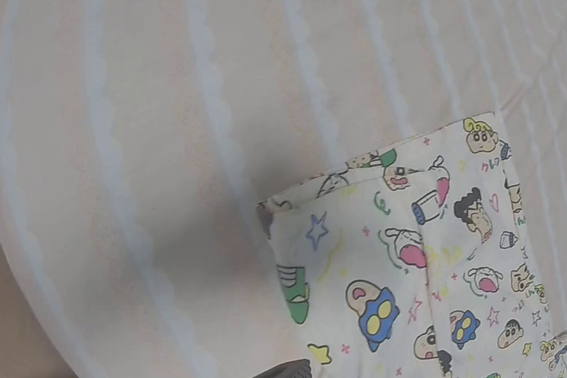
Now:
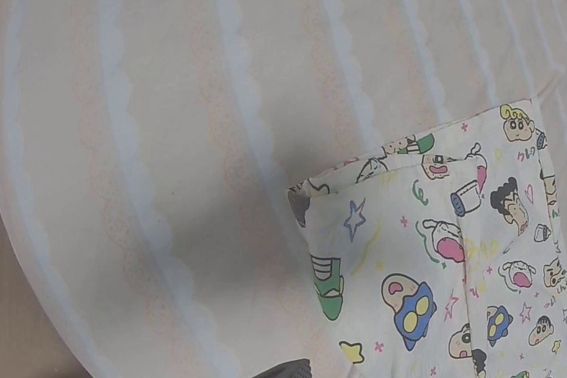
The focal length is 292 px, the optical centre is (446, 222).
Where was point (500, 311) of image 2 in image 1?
[466, 315]
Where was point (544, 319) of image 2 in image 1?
[513, 323]
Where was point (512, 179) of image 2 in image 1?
[475, 189]
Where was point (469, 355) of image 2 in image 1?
[435, 356]
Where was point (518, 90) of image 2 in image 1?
[482, 103]
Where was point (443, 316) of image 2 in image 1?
[407, 319]
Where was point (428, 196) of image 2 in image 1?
[390, 206]
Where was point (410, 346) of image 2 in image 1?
[374, 348]
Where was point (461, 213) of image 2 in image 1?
[422, 221]
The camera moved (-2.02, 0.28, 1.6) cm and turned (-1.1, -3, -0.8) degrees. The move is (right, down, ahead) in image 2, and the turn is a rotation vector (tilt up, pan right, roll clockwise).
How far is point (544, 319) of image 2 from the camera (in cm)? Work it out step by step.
Same point in image 1: (513, 323)
Lens distortion: too large to triangulate
Depth by eye ~ 36.9 cm
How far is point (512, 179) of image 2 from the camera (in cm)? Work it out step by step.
Same point in image 1: (475, 189)
Lens distortion: small
With the camera's turn undone = (475, 189) rotated by (1.1, 3, 0.8) degrees = (491, 184)
Parallax in x = 491 - 512 = -21 px
Pixels from centre = 491 - 446 = 45 px
Depth = (focal length * move right - pixels from centre * move ahead) / parallax = (292 * (-2.02) - 45 * 1.6) / (-21) = (-589.84 - 72) / (-21) = -661.84 / (-21) = 31.5 cm
